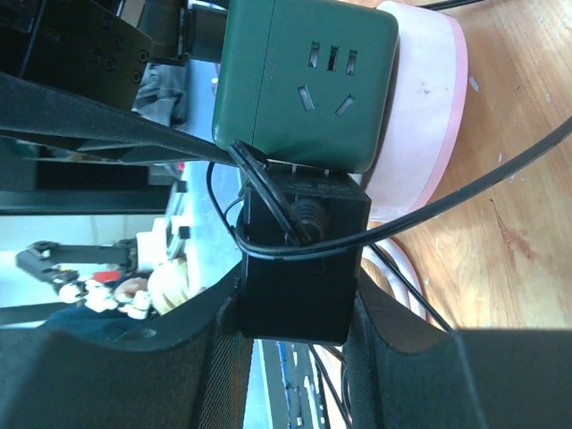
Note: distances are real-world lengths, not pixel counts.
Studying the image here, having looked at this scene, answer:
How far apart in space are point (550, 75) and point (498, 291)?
89 mm

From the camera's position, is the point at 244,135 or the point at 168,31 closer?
the point at 244,135

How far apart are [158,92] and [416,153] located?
82.8 centimetres

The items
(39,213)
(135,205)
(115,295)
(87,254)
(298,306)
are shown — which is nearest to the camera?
(298,306)

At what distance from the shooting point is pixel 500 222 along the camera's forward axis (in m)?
0.158

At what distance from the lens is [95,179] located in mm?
4548

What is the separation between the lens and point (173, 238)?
0.964 meters

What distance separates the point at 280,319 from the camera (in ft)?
0.280

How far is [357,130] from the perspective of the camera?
0.420ft

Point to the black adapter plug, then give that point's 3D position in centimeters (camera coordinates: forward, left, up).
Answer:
[299,268], at (9.8, -0.4, -1.4)

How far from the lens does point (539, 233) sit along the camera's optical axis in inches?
5.57

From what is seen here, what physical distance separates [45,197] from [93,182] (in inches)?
23.50

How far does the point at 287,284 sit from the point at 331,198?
0.025 metres

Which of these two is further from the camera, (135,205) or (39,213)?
(135,205)

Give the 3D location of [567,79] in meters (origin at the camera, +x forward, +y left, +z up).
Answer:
(0.131, -0.103, 0.049)

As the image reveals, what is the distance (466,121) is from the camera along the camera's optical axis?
17.3 centimetres

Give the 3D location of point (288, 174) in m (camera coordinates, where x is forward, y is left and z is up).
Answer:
(0.127, -0.001, 0.013)

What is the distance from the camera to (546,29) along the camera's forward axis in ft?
0.452
